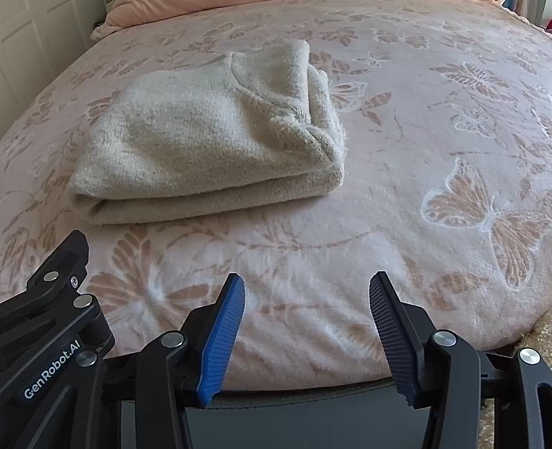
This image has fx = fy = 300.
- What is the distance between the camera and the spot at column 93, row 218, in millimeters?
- 245mm.
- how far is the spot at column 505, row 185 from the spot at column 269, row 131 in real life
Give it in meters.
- 0.23m.
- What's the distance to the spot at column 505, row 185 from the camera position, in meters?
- 0.23m.
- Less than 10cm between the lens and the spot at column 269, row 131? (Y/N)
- N.
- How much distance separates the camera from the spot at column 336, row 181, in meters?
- 0.23m.
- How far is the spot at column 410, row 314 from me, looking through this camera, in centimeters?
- 9cm.
